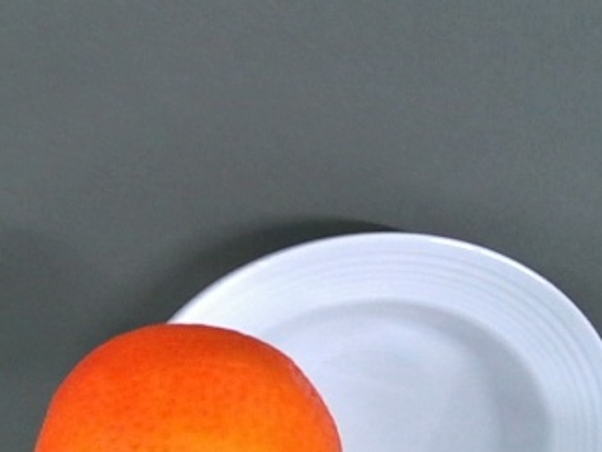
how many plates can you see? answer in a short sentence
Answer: there's one plate.
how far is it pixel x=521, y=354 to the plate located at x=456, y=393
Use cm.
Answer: 3.7 centimetres.
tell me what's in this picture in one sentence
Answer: a bright orange, round fruit is in front of a white plate with a ridged rim, against a plain grey surface.
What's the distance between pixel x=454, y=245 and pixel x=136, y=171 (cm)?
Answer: 13.1 centimetres.
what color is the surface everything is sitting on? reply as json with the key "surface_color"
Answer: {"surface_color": "grey"}
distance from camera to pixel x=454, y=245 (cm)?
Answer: 28.2 centimetres.
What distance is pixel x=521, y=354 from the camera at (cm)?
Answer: 30.5 centimetres.
